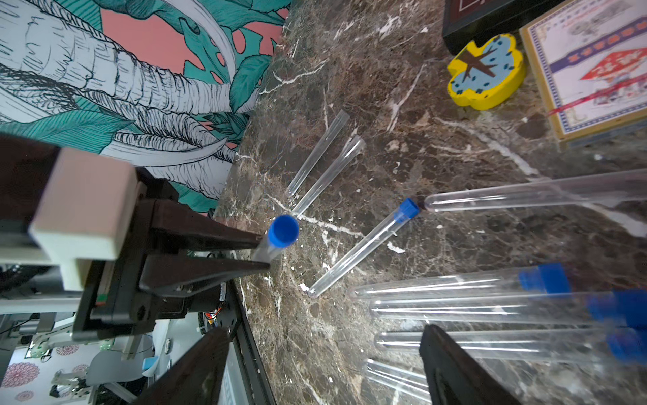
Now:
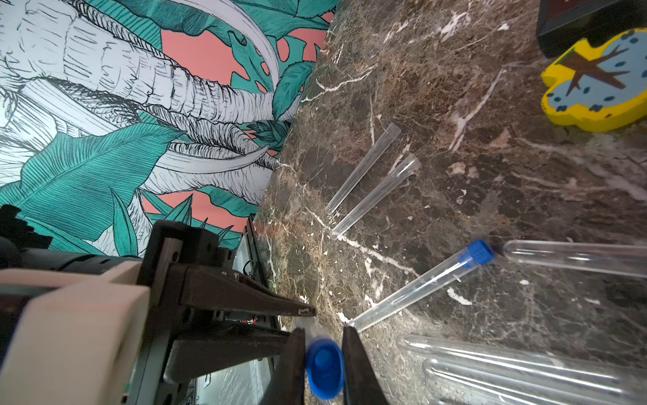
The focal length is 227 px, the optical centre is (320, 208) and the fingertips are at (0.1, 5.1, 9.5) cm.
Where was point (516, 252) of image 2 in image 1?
[433, 203]
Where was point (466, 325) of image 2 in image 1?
[401, 269]
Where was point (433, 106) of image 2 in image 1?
[374, 95]
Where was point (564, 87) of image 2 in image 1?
[461, 76]
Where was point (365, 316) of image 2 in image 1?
[322, 280]
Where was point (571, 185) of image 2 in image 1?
[468, 150]
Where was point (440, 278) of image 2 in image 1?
[381, 235]
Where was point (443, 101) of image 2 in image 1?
[382, 90]
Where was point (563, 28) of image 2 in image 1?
[459, 32]
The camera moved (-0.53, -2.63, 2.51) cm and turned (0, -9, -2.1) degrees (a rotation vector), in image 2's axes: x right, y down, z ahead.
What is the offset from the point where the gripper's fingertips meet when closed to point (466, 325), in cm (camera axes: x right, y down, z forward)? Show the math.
In image 1: (401, 269)
Lens distortion: small
Without the rotation = (401, 269) rotated by (0, 9, 2.1) degrees = (441, 277)
Parallax in y = 277 - 325 = -48 px
Pixels from centre = 277 - 208 = 69 px
Depth = (focal length * move down - pixels from centre * move ahead) / parallax = (227 * (-2.63) - 69 * 2.51) / (-48) = (-597.01 - 173.19) / (-48) = -770.2 / (-48) = 16.0 cm
Right of the camera ≈ 10.3 cm
Down from the camera ≈ 7.7 cm
Offset = (right, down, depth) - fingertips = (10.3, 7.7, 16.0) - (0.1, 5.1, 9.5) = (10.2, 2.6, 6.5) cm
Between the fingers? no
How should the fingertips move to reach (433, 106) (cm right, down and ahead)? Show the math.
In image 1: (374, 95)
Lens distortion: small, but non-square pixels can throw off triangulation
Estimated depth ≈ 24.2 cm
Right of the camera ≈ 12.1 cm
Down from the camera ≈ -10.1 cm
Offset = (right, down, depth) - fingertips = (12.1, -10.1, 24.2) - (0.1, 5.1, 9.5) = (12.0, -15.2, 14.7) cm
Between the fingers? no
